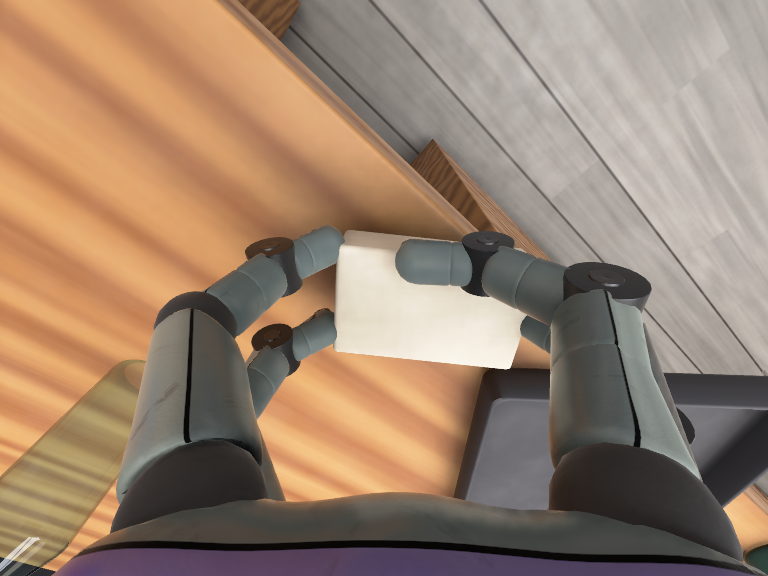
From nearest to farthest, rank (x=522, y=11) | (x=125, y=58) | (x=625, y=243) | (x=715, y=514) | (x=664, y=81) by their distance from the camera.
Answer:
(x=715, y=514)
(x=125, y=58)
(x=522, y=11)
(x=664, y=81)
(x=625, y=243)

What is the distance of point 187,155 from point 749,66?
3.766ft

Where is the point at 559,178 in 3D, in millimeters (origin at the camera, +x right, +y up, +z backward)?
(470, 293, -844)

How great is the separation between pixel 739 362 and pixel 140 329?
1.765m

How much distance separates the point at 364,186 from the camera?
0.138m

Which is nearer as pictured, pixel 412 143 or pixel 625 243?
pixel 412 143

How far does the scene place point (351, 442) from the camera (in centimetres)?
24.0

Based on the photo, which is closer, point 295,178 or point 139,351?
point 295,178

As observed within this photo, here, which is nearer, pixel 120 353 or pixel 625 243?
pixel 120 353

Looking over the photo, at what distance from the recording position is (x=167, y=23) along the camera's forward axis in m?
0.110

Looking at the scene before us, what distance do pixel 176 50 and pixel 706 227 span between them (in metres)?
1.269

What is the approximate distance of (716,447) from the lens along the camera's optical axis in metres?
0.220

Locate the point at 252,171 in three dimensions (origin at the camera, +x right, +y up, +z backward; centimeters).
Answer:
(-5.7, 5.0, -13.6)

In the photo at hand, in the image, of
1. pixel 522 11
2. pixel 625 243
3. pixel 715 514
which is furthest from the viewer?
pixel 625 243

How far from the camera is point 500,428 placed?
0.717 feet

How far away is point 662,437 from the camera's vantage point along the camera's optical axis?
0.140 feet

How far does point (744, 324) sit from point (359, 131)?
1.561 metres

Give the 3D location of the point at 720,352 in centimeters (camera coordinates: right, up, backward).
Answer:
(121.5, -23.3, -113.7)

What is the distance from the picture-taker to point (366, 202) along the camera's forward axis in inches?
5.56

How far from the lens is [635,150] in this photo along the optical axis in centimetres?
80.0

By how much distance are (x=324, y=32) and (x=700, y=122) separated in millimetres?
916

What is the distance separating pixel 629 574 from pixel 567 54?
3.123ft

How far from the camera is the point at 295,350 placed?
0.125 m
